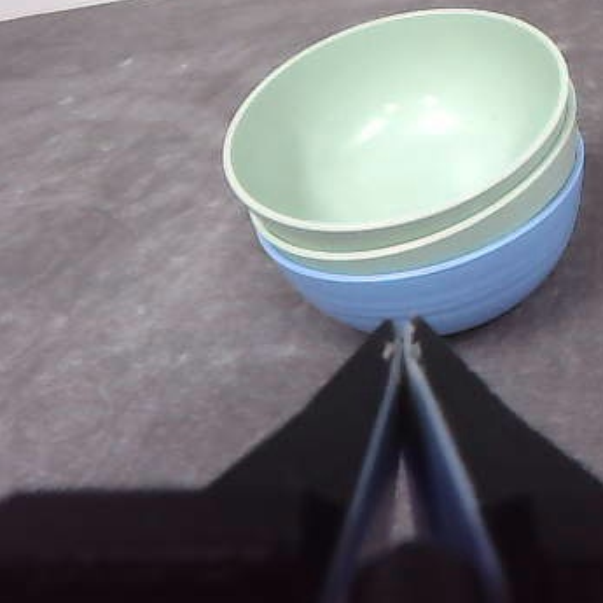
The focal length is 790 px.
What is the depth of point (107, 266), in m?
0.427
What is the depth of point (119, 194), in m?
0.496
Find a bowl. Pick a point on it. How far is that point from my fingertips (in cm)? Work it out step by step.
Where the fingertips would meet: at (402, 340), depth ≈ 13.4 cm
Bowl: at (395, 128), depth ≈ 38.7 cm
Ahead = object depth - fingertip depth = 38.7 - 13.4 = 25.3 cm
Right of the fingertips ≈ -0.4 cm
Down from the fingertips ≈ -5.5 cm
Total distance = √(ahead² + right² + down²) = √(25.3² + (-0.4)² + (-5.5)²) = 25.9 cm
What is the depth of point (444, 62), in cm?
35.5
